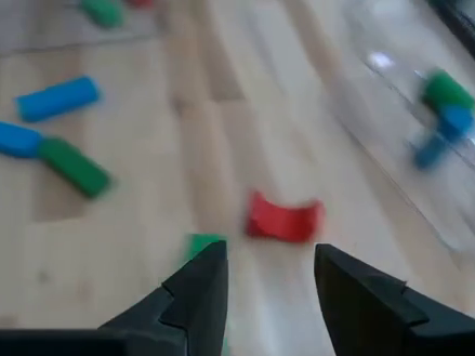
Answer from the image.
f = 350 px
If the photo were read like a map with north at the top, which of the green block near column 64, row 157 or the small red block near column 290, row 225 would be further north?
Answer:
the green block
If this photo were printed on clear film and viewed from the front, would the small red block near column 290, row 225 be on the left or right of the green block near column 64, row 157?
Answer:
right
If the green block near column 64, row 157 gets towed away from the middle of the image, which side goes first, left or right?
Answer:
left
